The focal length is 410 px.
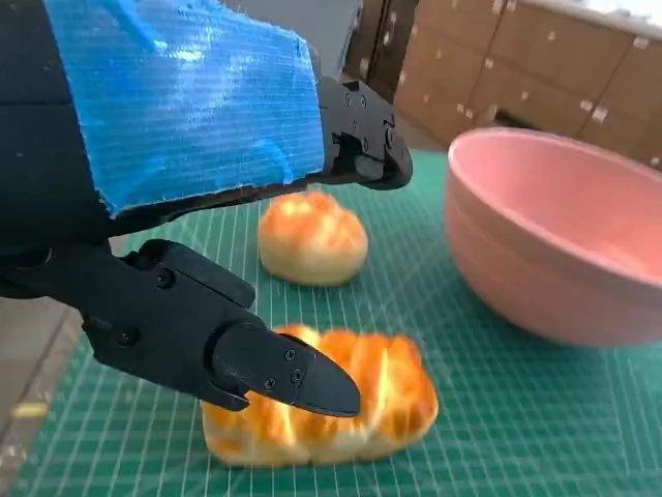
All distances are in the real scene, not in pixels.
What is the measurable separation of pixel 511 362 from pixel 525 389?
0.068 feet

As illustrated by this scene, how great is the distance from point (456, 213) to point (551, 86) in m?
1.963

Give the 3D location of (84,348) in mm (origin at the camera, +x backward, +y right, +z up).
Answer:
(-220, -134, -53)

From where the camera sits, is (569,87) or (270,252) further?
(569,87)

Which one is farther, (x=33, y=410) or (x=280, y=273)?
(x=280, y=273)

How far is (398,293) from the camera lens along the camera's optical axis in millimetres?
304

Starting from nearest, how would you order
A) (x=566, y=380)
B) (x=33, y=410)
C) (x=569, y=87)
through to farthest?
1. (x=33, y=410)
2. (x=566, y=380)
3. (x=569, y=87)

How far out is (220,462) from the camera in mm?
189

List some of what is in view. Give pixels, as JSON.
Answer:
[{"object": "blue tape", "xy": [186, 98]}]

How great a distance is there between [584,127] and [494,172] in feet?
5.685

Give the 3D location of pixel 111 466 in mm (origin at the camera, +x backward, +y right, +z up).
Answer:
(-178, -97, -95)

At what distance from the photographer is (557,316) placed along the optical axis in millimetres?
235

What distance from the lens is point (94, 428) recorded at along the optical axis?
189 millimetres

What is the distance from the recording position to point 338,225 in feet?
0.905

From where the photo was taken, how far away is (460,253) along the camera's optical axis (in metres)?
0.274

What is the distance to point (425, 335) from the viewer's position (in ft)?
0.904

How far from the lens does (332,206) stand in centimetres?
29.0

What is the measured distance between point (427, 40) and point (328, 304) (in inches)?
102.01
